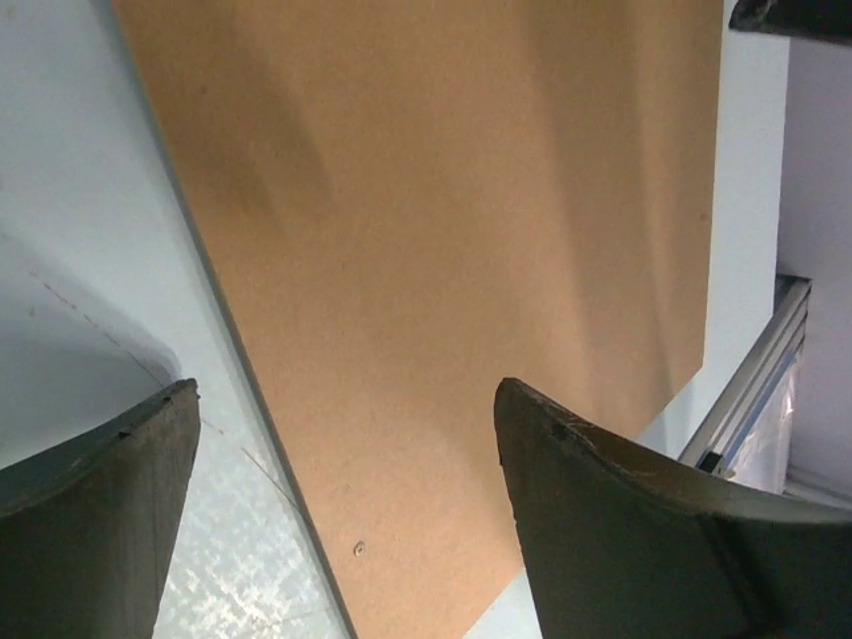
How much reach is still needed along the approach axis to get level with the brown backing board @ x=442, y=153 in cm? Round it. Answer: 8
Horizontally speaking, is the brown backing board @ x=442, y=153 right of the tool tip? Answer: Yes.
